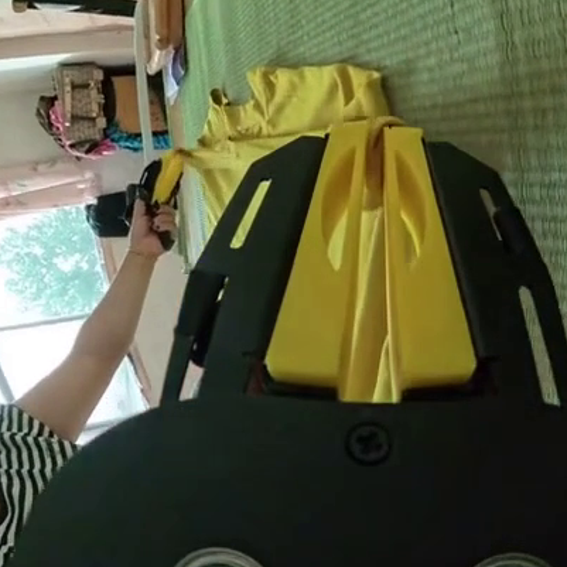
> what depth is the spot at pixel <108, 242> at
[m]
About 3.606 m.
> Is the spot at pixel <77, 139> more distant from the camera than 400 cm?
Nope.
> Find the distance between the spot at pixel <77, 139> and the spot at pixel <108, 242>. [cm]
About 132.0 cm.
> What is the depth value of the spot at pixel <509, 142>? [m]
About 0.155 m.
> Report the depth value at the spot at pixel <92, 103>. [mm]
About 2360 mm.
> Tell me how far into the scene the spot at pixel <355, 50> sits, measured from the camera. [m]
About 0.239 m.
